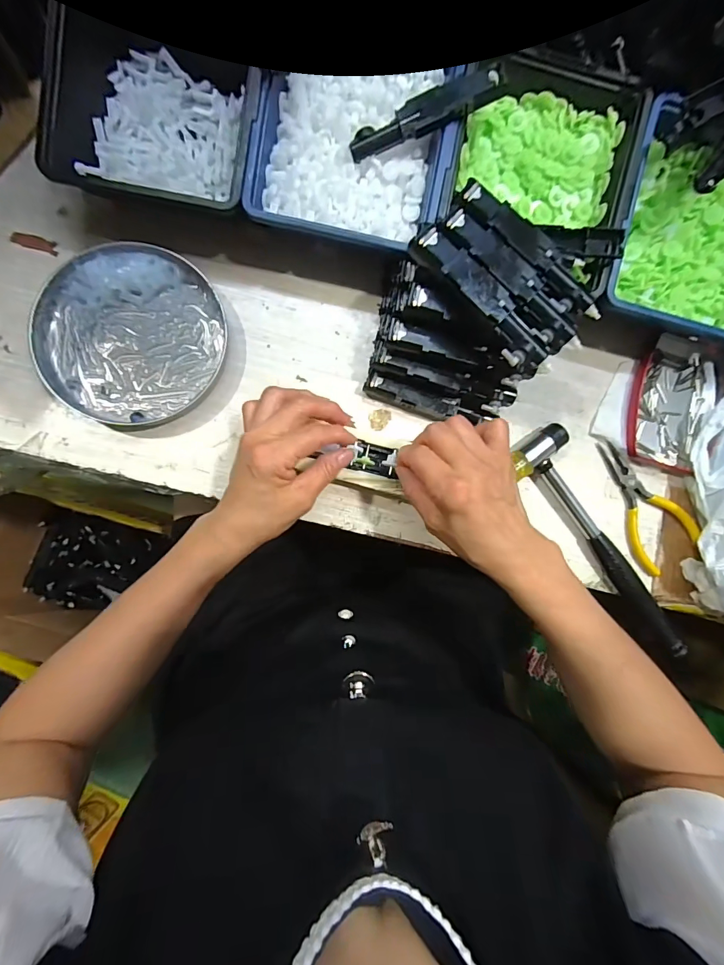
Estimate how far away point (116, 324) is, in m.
0.326
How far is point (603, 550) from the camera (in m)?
0.352
